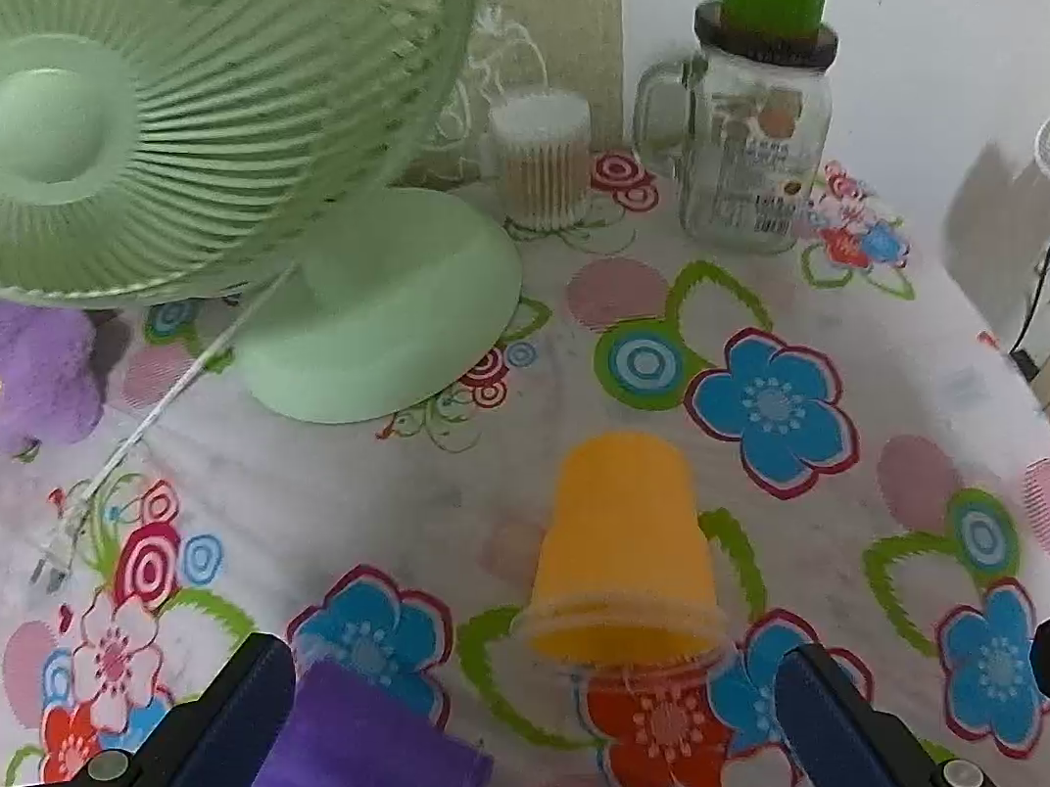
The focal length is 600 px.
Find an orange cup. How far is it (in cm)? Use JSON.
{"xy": [623, 551], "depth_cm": 18.6}
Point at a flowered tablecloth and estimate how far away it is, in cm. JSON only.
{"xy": [779, 334], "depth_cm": 29.7}
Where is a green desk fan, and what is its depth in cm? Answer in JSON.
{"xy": [132, 79], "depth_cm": 9.1}
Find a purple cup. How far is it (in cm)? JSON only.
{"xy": [368, 776], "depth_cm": 16.6}
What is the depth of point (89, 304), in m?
0.160
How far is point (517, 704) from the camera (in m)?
0.226
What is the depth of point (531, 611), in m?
0.190
